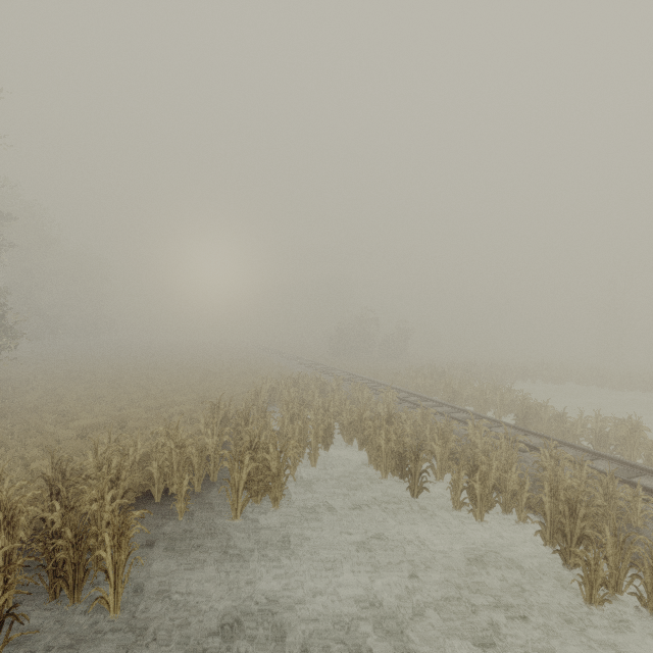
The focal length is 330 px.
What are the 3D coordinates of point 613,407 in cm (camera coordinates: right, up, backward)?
(2139, -604, -2431)

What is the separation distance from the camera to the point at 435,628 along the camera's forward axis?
5.54m

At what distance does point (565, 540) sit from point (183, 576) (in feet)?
25.9

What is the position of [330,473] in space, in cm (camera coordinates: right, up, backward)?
(12, -497, -1101)

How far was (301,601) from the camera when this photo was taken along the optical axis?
5.92 metres

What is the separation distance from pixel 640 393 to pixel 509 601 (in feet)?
109

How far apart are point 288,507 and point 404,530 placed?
3080 mm

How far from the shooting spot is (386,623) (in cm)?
557

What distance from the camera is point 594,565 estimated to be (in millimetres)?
5918

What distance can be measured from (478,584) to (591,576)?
1.98 meters

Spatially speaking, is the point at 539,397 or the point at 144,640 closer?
the point at 144,640

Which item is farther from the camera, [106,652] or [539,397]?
[539,397]

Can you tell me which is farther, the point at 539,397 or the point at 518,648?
the point at 539,397

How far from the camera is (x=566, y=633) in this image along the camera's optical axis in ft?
18.3

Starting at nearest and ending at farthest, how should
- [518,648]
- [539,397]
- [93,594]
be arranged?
[518,648]
[93,594]
[539,397]

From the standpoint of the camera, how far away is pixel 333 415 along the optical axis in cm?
1451

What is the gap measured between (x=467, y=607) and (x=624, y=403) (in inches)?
1147

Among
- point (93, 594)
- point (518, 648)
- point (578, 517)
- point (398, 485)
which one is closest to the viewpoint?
point (518, 648)

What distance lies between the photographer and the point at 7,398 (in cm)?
1762

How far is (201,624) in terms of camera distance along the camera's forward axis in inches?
212

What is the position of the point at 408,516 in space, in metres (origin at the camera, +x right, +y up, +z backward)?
(2.21, -5.11, -8.77)
